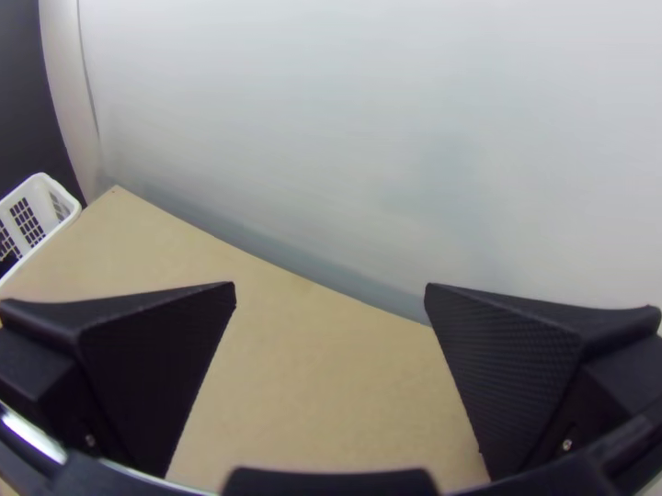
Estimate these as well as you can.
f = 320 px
The spot at (x=276, y=269) is how far from the spot at (x=216, y=41)?
A: 0.264 m
B: 0.448 m
B
what is distance of the spot at (x=579, y=202) to the camera
A: 0.953 m
B: 0.382 m
C: 0.604 m
B
From the camera, how far is the spot at (x=261, y=40)?
A: 0.434 m
B: 0.616 m
C: 0.874 m
A
Could you estimate how much farther the spot at (x=216, y=41) is from the camera than the spot at (x=482, y=48)?
A: 0.088 m
B: 0.150 m
B
distance from camera to the spot at (x=276, y=269)?
A: 0.587 m
B: 0.393 m
A
Camera distance of the spot at (x=69, y=162)?
A: 8.871 m
B: 4.564 m
C: 2.348 m
D: 1.208 m
D
